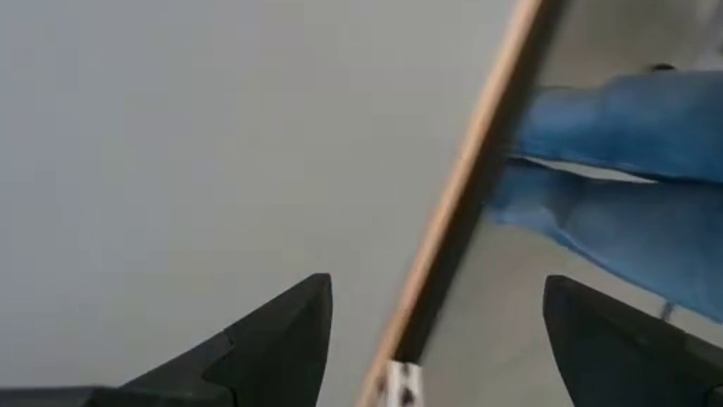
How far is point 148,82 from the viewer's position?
6.67 inches

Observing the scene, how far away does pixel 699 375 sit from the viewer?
0.057 metres

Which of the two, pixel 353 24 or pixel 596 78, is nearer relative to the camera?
pixel 353 24

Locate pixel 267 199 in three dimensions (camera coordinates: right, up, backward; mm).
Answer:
(-39, 2, -194)

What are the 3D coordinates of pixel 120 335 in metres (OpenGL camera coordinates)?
(-0.094, -0.052, -0.186)

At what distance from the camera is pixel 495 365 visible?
1.360 meters

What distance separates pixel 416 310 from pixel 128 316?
131mm

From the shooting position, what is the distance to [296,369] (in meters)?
0.081

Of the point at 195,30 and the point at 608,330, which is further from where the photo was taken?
the point at 195,30

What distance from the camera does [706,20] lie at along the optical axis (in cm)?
132.8

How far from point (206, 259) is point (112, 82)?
7.4 cm

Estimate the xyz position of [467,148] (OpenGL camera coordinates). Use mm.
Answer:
(53, 27, -224)

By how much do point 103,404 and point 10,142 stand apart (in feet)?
0.521

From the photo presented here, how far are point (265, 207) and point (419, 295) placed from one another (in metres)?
0.092

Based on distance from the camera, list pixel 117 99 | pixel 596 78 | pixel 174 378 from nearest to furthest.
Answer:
pixel 174 378, pixel 117 99, pixel 596 78

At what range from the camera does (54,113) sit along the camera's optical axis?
162 mm

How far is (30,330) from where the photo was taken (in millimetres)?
174

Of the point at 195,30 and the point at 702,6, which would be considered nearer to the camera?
the point at 195,30

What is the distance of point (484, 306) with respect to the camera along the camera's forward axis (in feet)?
4.225

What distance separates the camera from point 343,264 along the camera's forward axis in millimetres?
214

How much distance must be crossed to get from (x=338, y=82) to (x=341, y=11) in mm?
28

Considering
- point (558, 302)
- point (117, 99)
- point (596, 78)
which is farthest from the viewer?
point (596, 78)

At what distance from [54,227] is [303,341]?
0.430 ft
